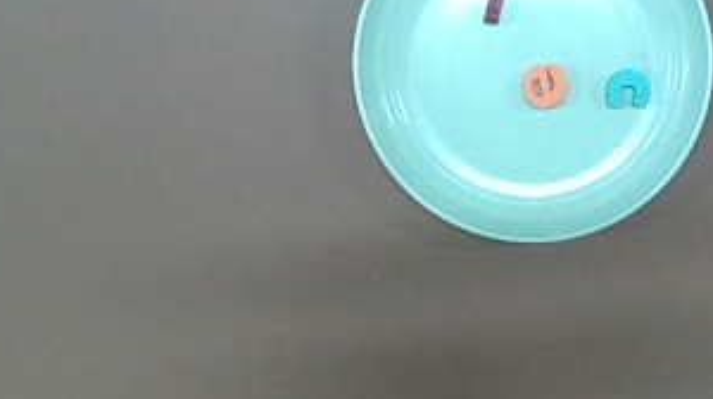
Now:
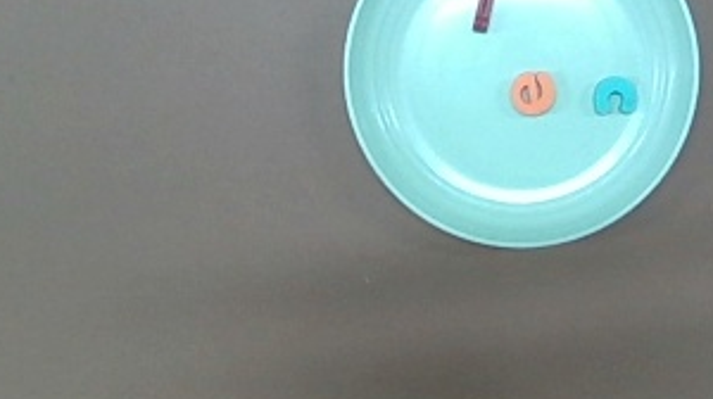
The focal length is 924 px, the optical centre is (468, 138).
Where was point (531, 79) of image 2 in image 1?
[542, 72]
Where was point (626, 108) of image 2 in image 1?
[638, 101]
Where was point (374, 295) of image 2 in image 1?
[382, 290]
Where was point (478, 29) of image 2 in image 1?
[490, 21]
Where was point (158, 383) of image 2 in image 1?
[163, 378]
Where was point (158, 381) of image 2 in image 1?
[163, 376]
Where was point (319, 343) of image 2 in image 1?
[327, 338]
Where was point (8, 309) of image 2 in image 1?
[12, 303]
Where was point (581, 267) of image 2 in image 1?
[591, 262]
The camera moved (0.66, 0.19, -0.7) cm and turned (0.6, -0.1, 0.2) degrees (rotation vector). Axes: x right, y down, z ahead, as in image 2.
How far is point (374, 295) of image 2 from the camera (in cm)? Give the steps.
Match in image 1: (382, 290)
Lens distortion: small
Corrected for the turn = (382, 290) rotated by (-0.6, 0.1, -0.2) degrees = (384, 300)
Shift in x = 384 - 374 = 10 px
Pixels from centre = 384 - 468 = -84 px
Depth = (focal length * move right - pixels from centre * move ahead) / shift = (924 * 0.66 - (-84) * (-0.7)) / 10 = (609.84 - 58.8) / 10 = 551.04 / 10 = 55.1 cm
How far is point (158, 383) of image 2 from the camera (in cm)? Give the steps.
Match in image 1: (163, 378)
Lens distortion: small
Corrected for the turn = (163, 378) rotated by (-0.6, 0.1, -0.2) degrees = (165, 389)
Shift in x = 165 - 158 = 7 px, too small to triangulate
Estimated depth ≈ 56.0 cm
